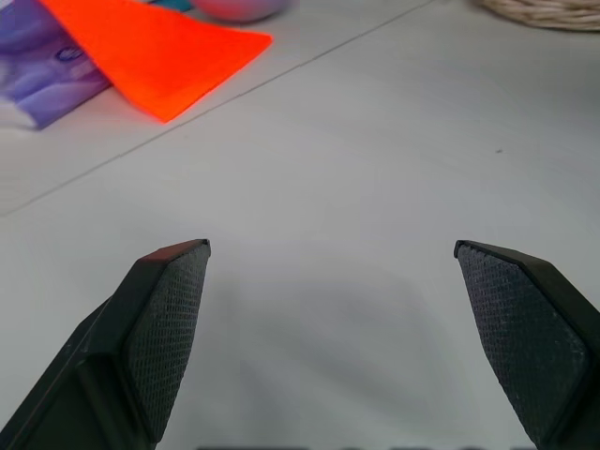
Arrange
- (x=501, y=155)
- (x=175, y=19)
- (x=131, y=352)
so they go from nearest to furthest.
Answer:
(x=131, y=352)
(x=501, y=155)
(x=175, y=19)

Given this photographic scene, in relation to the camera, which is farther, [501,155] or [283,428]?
[501,155]

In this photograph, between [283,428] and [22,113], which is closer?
[283,428]

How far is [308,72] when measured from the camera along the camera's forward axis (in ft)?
0.997

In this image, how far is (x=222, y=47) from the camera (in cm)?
33.6

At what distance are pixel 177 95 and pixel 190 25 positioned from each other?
124 mm

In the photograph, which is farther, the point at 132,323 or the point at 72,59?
the point at 72,59

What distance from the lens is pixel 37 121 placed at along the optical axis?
273mm

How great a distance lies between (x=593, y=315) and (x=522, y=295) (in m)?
0.012

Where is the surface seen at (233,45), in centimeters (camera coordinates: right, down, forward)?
(-6.0, -16.6, 33.8)

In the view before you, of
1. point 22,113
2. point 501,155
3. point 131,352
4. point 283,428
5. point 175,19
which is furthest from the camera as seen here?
point 175,19

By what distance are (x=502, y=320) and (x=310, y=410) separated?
7.0cm

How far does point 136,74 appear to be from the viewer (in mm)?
287

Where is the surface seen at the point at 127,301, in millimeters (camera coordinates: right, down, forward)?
(-31, 14, 66)

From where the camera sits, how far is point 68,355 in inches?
2.29

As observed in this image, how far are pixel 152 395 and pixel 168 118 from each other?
0.791ft

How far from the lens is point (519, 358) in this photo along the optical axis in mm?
74

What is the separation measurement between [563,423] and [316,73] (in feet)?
0.948

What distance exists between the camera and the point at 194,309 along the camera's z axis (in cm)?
9.0

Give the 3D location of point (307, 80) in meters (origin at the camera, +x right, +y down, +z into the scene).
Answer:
(0.006, -0.117, 0.296)

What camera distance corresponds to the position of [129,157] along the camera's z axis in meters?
0.246

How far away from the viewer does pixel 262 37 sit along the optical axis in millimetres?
350
